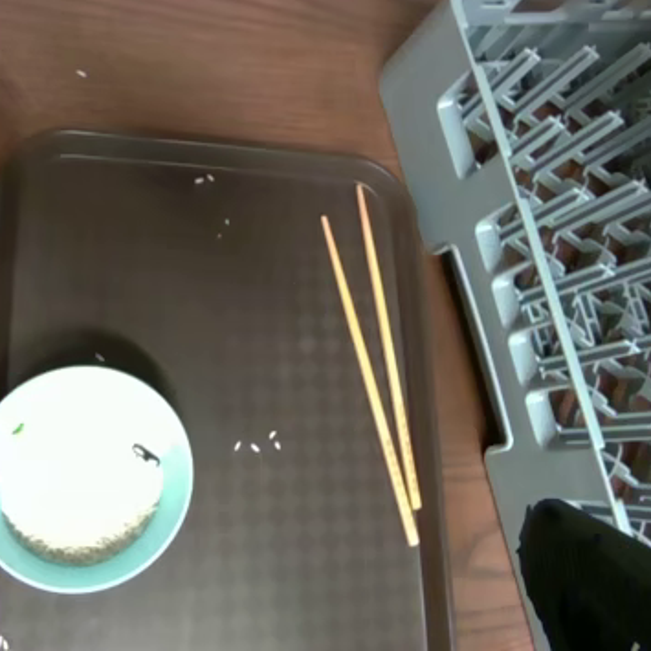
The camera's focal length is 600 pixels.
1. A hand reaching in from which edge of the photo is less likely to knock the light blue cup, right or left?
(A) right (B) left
(A)
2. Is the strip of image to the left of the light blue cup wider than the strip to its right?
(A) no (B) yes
(A)
